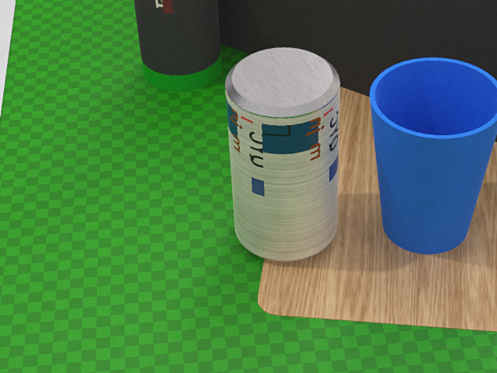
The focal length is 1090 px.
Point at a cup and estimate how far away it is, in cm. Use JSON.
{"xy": [429, 165], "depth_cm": 62.6}
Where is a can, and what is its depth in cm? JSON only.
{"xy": [284, 152], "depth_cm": 62.1}
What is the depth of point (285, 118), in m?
0.60
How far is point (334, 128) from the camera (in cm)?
63.3
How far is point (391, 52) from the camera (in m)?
0.77
